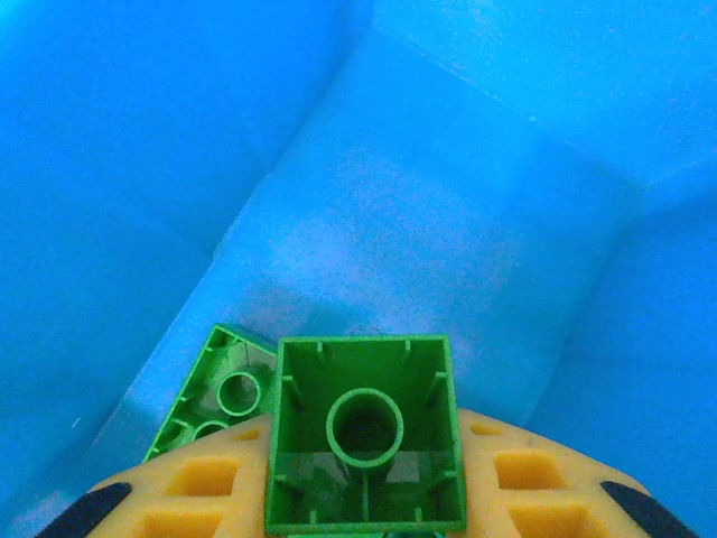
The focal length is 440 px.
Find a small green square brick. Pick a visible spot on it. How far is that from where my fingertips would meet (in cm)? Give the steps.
Where the fingertips would meet: pixel (364, 435), depth ≈ 9.3 cm
Small green square brick: pixel (340, 406), depth ≈ 7.3 cm
Forward = object depth − fingertip depth = 7.3 − 9.3 = -2.0 cm
Right of the fingertips ≈ -0.4 cm
Down from the fingertips ≈ -1.2 cm
Straight-line distance = √(forward² + right² + down²) = √((-2.0)² + (-0.4)² + (-1.2)²) = 2.4 cm
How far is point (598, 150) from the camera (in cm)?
16.4
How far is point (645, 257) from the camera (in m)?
0.15
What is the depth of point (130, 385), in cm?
14.9
